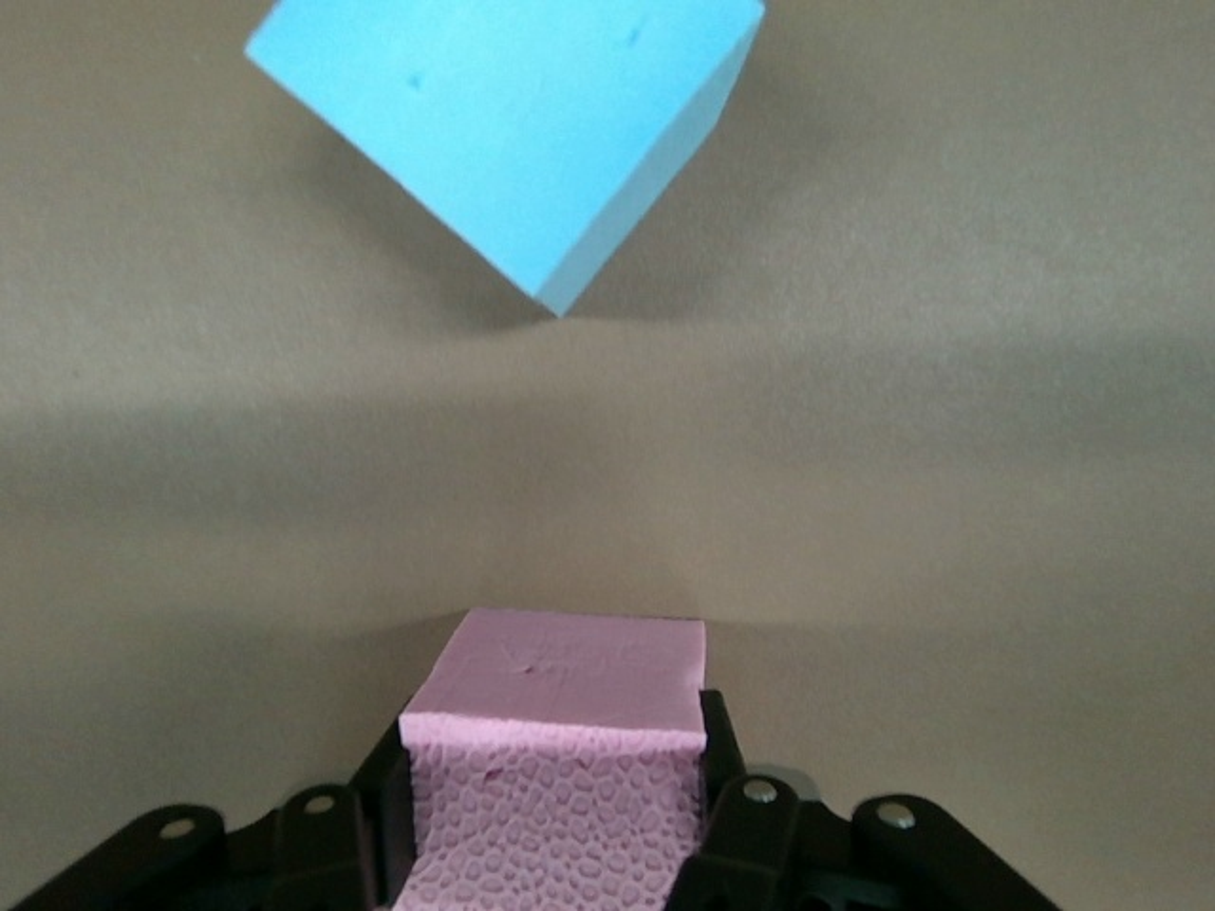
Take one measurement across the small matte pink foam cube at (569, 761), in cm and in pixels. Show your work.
Physical size ≈ 5.1 cm
Edge pixels: (412, 759), (696, 764)
Size in the image = sqrt((696 - 412)^2 + (764 - 759)^2) = 284 px
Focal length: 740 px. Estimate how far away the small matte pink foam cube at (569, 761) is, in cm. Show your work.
Depth = focal length * physical size / size in the image = 740 * 5.1 / 284 = 13.3 cm
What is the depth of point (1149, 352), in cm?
17.9
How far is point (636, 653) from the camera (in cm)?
16.3
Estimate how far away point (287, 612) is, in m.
0.188
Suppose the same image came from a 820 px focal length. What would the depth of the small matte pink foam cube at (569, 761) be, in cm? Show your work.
Depth = focal length * physical size / size in the image = 820 * 5.1 / 284 = 14.7 cm
